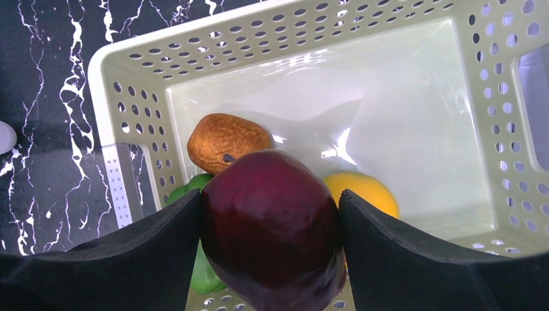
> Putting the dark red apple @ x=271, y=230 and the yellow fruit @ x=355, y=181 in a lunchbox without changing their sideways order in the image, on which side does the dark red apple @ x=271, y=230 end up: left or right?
left
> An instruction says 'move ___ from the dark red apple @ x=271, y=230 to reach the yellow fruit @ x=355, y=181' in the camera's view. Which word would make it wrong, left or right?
left
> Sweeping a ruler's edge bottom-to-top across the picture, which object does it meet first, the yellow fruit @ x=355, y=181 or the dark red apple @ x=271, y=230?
the dark red apple
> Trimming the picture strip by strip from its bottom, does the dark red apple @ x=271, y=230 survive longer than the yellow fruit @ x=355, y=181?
no
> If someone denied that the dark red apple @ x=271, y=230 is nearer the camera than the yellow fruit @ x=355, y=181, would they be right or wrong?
wrong
